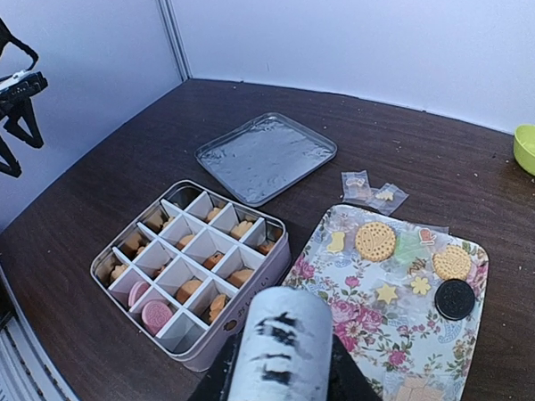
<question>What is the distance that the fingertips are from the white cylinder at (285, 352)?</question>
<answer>3 centimetres</answer>
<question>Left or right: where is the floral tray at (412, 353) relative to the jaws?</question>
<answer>right</answer>
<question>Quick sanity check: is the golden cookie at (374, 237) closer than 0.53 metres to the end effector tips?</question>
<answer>yes</answer>
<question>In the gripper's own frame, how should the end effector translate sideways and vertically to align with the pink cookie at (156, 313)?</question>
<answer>13 centimetres to the left, 15 centimetres down</answer>
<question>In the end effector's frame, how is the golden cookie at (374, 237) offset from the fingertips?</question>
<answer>11 centimetres to the right, 10 centimetres down, 22 centimetres forward</answer>
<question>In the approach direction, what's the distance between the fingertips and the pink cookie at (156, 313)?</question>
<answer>14 centimetres</answer>
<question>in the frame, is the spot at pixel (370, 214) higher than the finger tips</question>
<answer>yes</answer>
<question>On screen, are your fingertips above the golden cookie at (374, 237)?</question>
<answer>no</answer>
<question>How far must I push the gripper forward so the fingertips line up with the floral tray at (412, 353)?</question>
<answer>10 centimetres</answer>
